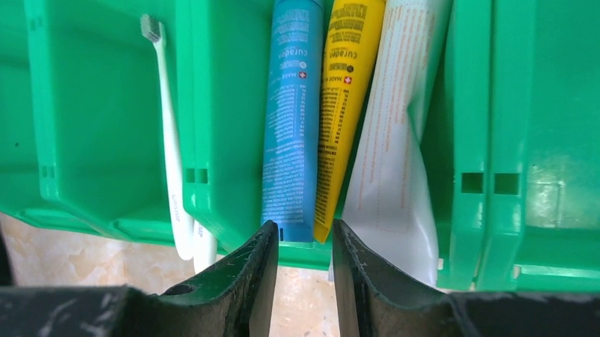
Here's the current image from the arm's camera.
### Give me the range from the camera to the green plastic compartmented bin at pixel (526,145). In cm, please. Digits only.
9.8

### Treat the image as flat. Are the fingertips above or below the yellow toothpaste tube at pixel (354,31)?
below

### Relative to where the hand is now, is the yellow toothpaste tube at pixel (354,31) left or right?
right

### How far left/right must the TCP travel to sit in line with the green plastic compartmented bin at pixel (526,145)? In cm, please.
right: 6.9

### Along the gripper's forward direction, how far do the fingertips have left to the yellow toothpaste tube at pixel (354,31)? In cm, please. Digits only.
7.9

